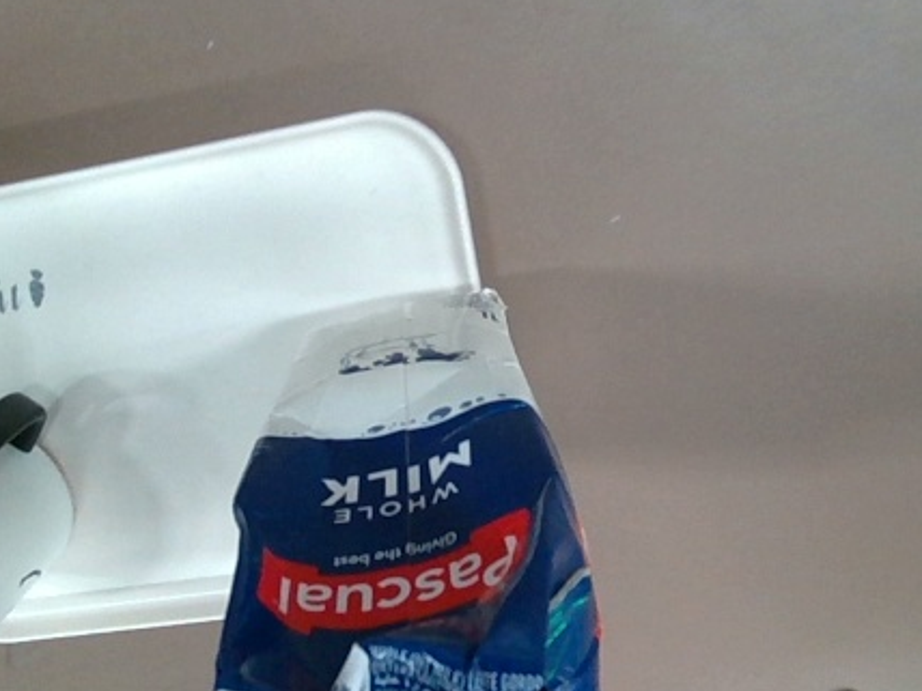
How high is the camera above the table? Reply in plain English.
It's 0.352 m up.
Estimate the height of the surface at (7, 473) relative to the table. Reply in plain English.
Its height is 0.040 m.
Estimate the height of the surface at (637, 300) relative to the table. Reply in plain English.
Its height is 0.000 m.
